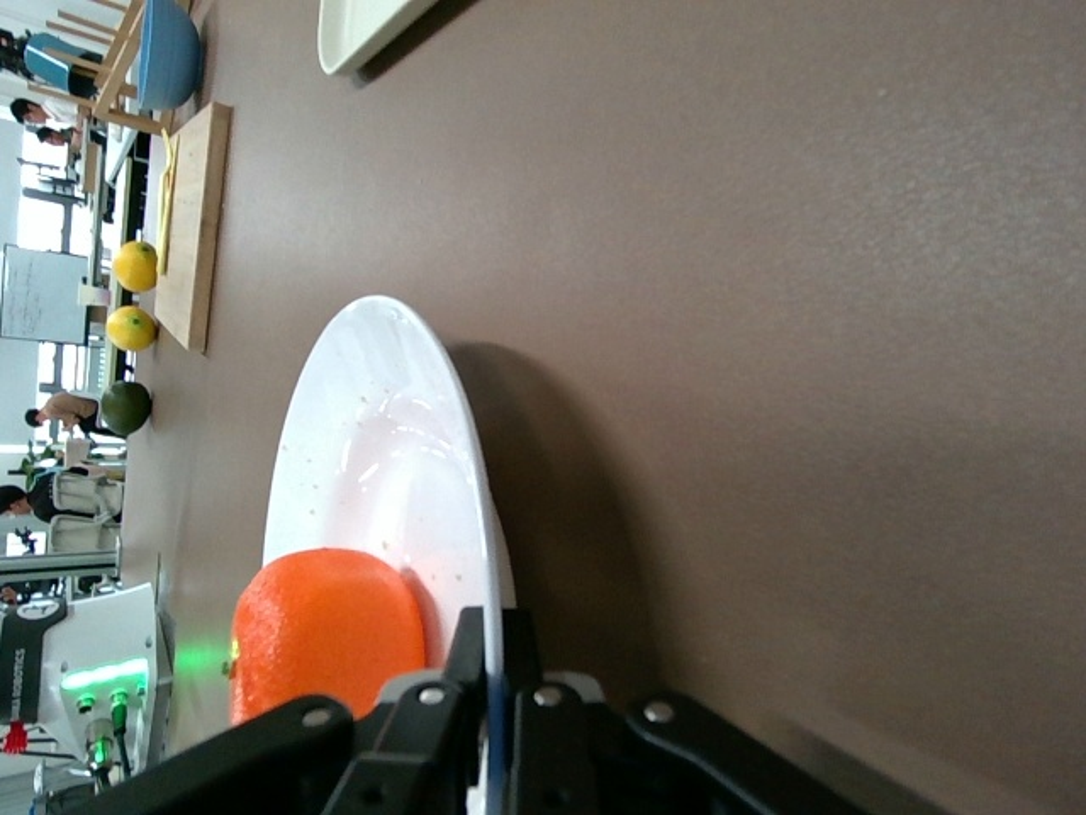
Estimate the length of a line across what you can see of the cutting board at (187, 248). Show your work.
Actual span ≈ 24.0 cm
Edge pixels: (178, 341), (203, 108)
Span in the image = √((203 − 178)² + (341 − 108)²) = 234 px
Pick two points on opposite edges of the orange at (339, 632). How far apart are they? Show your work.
Actual span ≈ 5.9 cm
Edge pixels: (233, 637), (421, 629)
Span in the image = √((421 − 233)² + (637 − 629)²) = 188 px
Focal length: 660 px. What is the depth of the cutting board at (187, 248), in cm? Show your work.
Depth = focal length × actual span / span in the image = 660 × 24.0 / 234 = 67.7 cm
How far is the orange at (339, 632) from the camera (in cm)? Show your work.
Depth = focal length × actual span / span in the image = 660 × 5.9 / 188 = 20.7 cm
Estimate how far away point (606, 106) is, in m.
0.179
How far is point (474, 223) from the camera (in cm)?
23.4
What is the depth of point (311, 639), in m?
0.200
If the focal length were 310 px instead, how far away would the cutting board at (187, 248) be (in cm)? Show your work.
Depth = focal length × actual span / span in the image = 310 × 24.0 / 234 = 31.8 cm
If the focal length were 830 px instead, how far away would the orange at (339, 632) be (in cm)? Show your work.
Depth = focal length × actual span / span in the image = 830 × 5.9 / 188 = 26.0 cm
